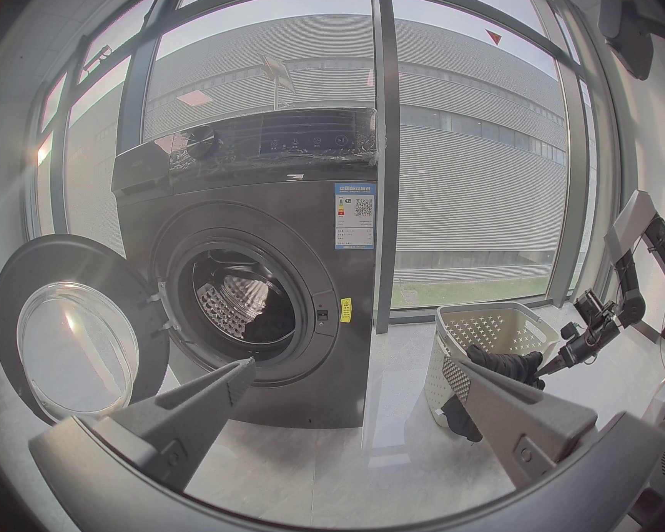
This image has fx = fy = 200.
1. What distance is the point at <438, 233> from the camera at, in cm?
96.4 cm.
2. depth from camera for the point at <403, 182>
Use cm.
88.2 cm.
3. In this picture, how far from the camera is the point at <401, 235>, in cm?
97.4 cm.
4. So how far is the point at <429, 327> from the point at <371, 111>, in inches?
43.1 in.
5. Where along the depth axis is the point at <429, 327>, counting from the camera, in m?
1.038 m.
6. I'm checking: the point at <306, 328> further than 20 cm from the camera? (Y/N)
Y.
